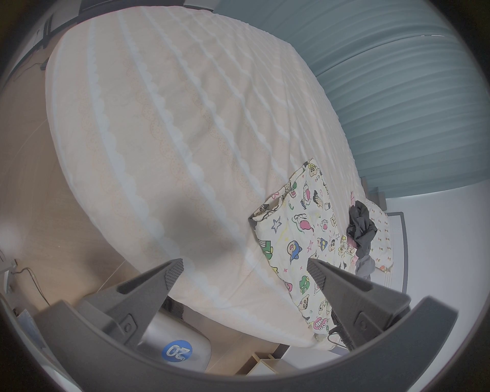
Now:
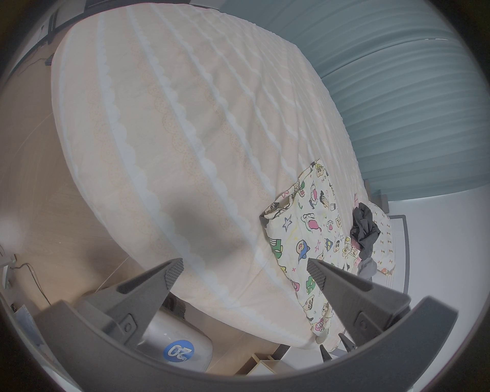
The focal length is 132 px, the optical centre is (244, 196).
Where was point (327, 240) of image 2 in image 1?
[321, 239]
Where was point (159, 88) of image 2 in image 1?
[147, 95]
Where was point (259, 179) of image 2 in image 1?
[248, 181]
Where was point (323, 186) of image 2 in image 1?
[317, 185]
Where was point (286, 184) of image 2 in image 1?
[276, 185]
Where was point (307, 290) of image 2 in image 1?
[301, 290]
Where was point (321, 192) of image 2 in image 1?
[315, 192]
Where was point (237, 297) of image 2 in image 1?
[228, 297]
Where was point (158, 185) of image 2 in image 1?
[147, 191]
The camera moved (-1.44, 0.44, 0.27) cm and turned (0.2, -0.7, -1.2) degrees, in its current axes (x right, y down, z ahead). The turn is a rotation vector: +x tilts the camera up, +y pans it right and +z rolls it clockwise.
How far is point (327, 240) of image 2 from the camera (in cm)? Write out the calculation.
Match in image 1: (321, 239)
Lens distortion: too large to triangulate
Estimated depth ≈ 33.6 cm
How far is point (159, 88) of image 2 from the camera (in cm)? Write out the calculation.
Match in image 1: (147, 95)
Lens distortion: too large to triangulate
Estimated depth ≈ 12.6 cm
